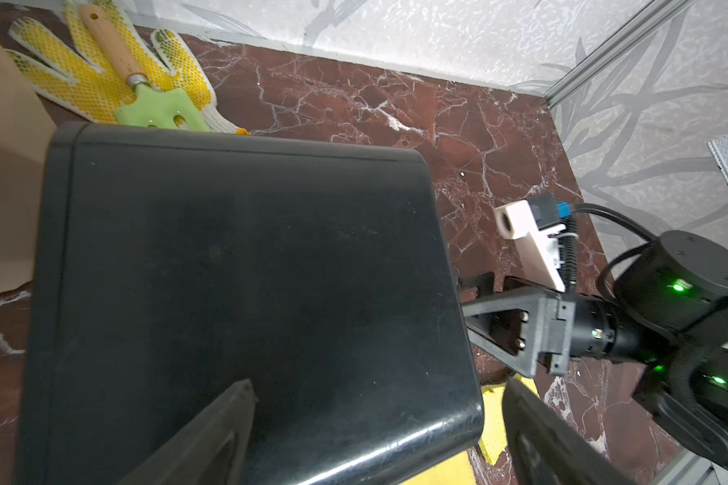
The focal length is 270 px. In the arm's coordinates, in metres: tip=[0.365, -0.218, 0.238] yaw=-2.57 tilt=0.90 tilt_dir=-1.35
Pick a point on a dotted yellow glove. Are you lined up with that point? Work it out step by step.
Dotted yellow glove: pixel (78, 80)
Going straight down, the gripper lands at: (342, 382)
Offset right in the image: about -0.236 m
Offset up in the image: about 0.252 m
Image right, in the arm's axes = (cos(yaw), sin(yaw)) = (cos(-2.57), sin(-2.57)) = (-0.841, -0.541)
Image up, in the arm's axes = (-sin(yaw), cos(yaw)) = (0.541, -0.841)
Move = offset right * image right + offset up * image up = -0.236 * (-0.841, -0.541) + 0.252 * (0.541, -0.841) = (0.335, -0.084) m
Target = tip + move = (0.365, -0.218) + (0.335, -0.084) = (0.700, -0.302) m
Length of the move = sqrt(0.335^2 + (-0.084)^2) = 0.345 m
Lined up (within 0.02 m)? 0.345 >= 0.02, so no
